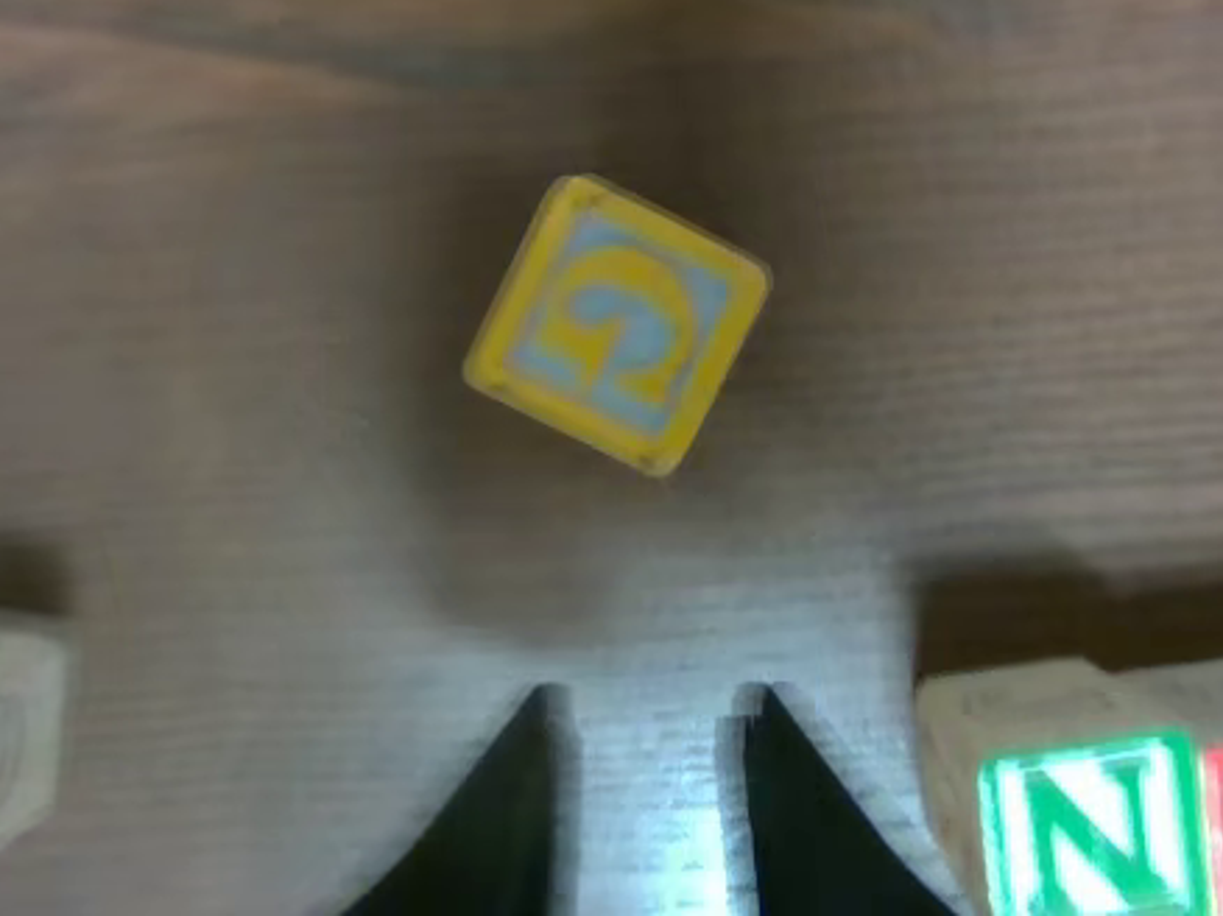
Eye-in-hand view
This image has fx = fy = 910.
For an arm entering from the right edge of the camera's view, which of the green cube seen at (1093, 805) or the yellow cube seen at (626, 303) is first in line?
A) the yellow cube
B) the green cube
B

In top-left-origin pixel coordinates, is the y of the green cube seen at (1093, 805) minus the y of the yellow cube seen at (626, 303) negative or positive?
A) positive
B) negative
A

If things can only be pushed rightward in the camera's view, which of the green cube seen at (1093, 805) or the yellow cube seen at (626, 303) should be pushed to widen the gap between them?
A) the green cube
B) the yellow cube
A

In OpenGL-style texture coordinates with v = 0 at the bottom of the image, which has the greater v, the green cube seen at (1093, 805) or the yellow cube seen at (626, 303)?
A) the green cube
B) the yellow cube
B

